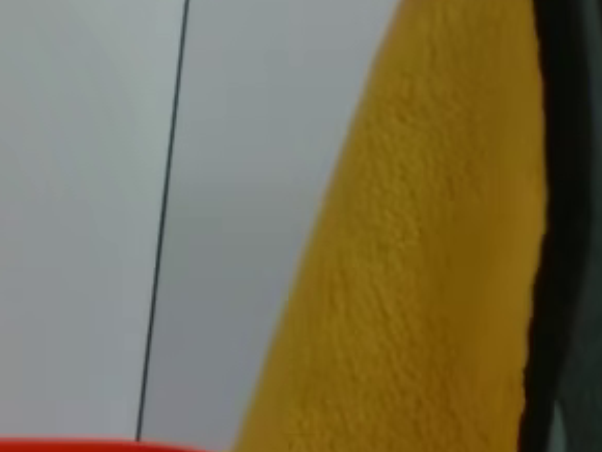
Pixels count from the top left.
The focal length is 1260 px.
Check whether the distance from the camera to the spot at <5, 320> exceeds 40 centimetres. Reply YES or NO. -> YES
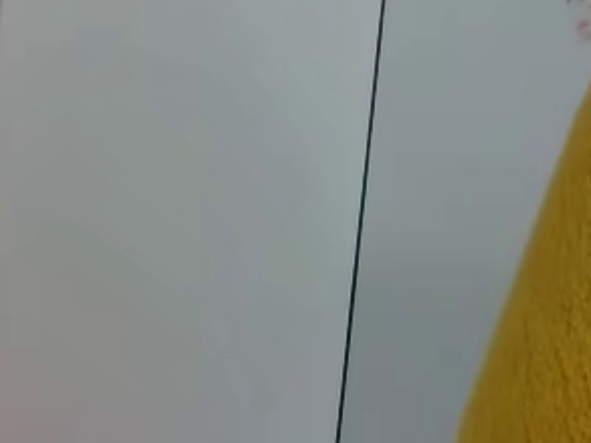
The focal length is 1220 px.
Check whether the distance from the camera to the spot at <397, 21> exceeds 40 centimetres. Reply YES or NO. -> YES
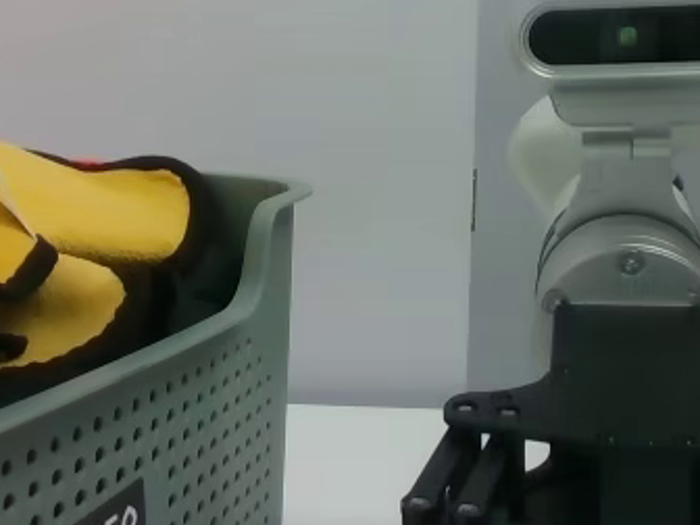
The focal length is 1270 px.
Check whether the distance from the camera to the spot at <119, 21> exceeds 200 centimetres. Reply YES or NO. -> NO
